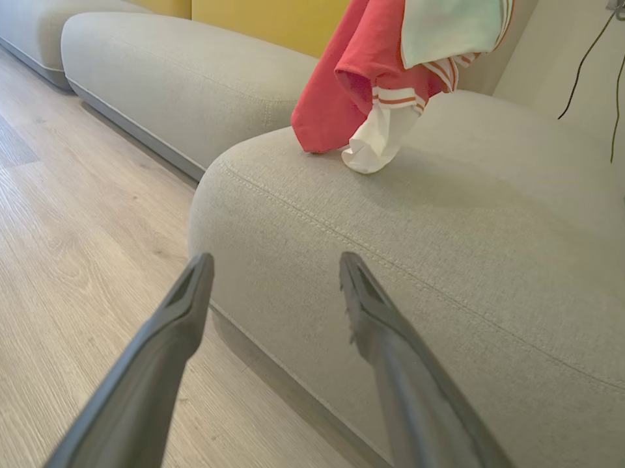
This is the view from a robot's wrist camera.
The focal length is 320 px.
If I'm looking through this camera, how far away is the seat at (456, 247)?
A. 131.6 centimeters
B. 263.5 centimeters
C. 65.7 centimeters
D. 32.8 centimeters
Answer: D
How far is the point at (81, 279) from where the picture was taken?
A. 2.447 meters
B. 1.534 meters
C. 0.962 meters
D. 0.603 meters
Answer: D
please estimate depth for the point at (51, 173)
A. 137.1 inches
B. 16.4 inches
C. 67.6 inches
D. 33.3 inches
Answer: D
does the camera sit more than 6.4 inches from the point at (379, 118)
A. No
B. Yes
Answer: B
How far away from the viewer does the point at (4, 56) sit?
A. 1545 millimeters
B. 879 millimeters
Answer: A
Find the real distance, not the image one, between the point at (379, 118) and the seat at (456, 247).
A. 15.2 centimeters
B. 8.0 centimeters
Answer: A
